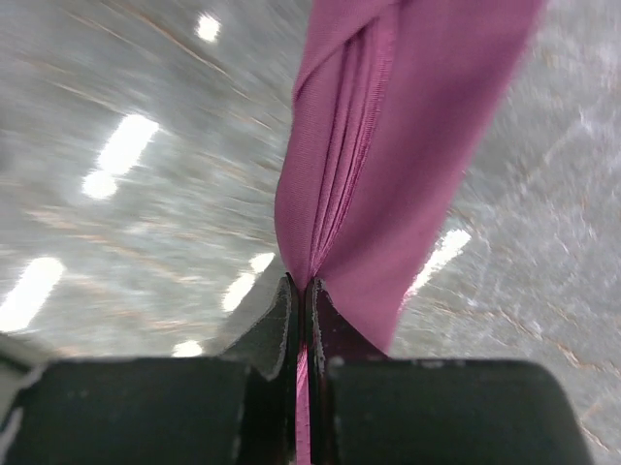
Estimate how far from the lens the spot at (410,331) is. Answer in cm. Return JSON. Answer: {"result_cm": 19.8}
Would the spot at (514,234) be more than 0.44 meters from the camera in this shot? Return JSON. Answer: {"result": false}
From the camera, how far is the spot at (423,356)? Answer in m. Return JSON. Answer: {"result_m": 0.205}
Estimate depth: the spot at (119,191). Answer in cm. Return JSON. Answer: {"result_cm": 16.2}
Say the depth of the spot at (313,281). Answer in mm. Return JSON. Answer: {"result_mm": 139}
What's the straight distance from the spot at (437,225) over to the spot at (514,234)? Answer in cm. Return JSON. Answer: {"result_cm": 4.1}
